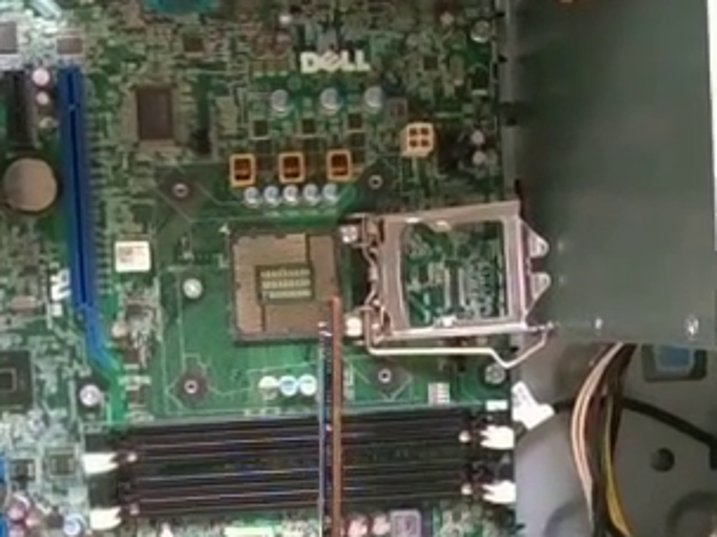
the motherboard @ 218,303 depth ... 35.8cm
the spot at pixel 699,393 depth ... 39.2cm
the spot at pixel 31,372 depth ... 34.5cm
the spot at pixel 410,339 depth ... 35.5cm
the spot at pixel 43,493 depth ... 34.4cm
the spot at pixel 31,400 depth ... 34.5cm
